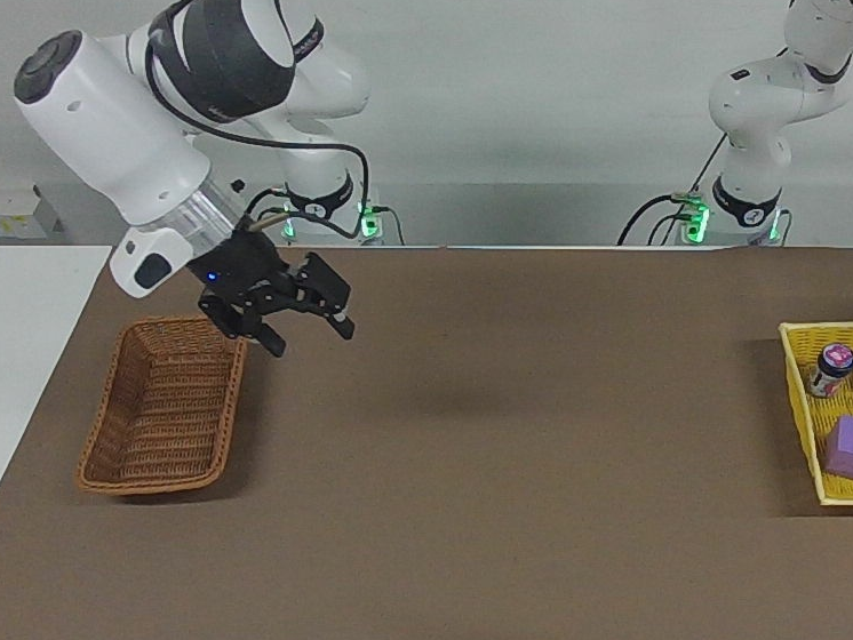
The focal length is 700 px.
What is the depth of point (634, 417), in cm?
104.2
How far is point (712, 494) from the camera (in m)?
0.969
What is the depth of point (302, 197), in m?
1.274
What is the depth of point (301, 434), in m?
1.016
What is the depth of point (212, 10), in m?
0.552
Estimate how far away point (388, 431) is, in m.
1.021
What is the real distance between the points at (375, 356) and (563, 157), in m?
0.987
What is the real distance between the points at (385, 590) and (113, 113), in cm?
60.1
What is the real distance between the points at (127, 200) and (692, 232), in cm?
108.9
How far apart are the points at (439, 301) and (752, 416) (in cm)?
53.2
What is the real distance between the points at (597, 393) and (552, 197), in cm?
103.5
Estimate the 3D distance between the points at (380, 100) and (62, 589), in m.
1.269
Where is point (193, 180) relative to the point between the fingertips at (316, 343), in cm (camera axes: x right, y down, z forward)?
-5.1, -12.8, -17.7
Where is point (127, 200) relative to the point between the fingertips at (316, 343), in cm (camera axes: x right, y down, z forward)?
-9.8, -10.7, -19.3
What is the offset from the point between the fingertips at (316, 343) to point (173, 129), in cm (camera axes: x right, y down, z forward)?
-6.2, -16.6, -18.9
